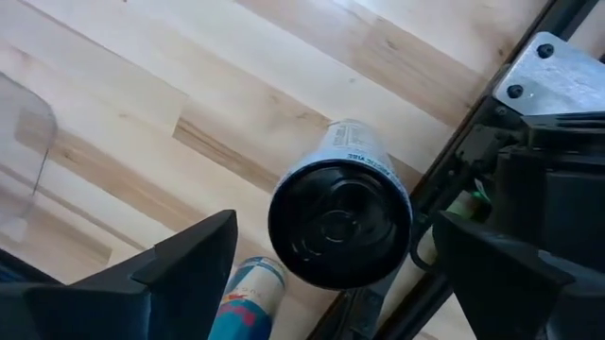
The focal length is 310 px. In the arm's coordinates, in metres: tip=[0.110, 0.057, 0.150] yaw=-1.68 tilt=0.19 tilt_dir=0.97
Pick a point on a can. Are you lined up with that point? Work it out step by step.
Can: pixel (341, 208)
Spot straight below the gripper: (337, 218)
Offset right in the picture ≈ 0.002 m
Offset up in the picture ≈ 0.004 m
Picture right, in the arm's axes = (cos(yaw), sin(yaw)) = (cos(-1.68), sin(-1.68)) = (-0.109, -0.994)
Picture up, in the arm's axes = (-sin(yaw), cos(yaw)) = (0.994, -0.109)
Move = offset right · picture right + offset up · picture up = 0.002 · (-0.109, -0.994) + 0.004 · (0.994, -0.109) = (0.004, -0.002) m
Goal = tip + move = (0.110, 0.057) + (0.004, -0.002) = (0.114, 0.055) m
Length of the move = √(0.004² + (-0.002)²) = 0.004 m
Lined up (within 0.02 m)? 0.004 < 0.02, so yes
